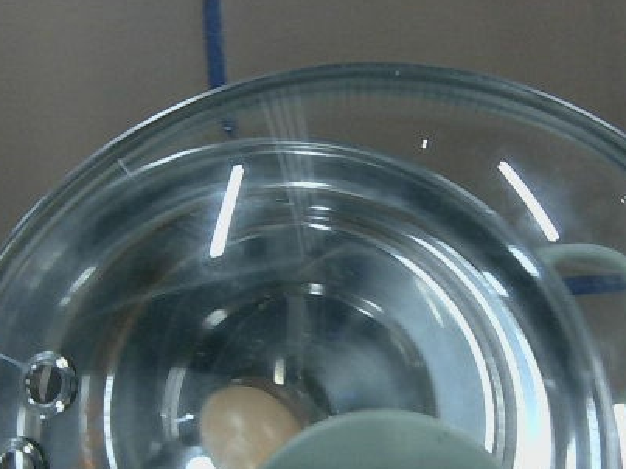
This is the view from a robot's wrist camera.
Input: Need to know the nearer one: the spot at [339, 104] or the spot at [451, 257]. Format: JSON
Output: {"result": "spot at [339, 104]"}
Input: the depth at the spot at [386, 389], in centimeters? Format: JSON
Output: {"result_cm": 29.6}
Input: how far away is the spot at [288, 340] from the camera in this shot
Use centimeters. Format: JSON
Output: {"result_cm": 29.5}
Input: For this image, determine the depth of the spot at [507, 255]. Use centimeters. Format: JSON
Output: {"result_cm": 26.2}
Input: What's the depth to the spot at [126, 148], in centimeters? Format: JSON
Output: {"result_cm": 20.4}
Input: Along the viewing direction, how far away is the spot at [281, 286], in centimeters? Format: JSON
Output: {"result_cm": 28.6}
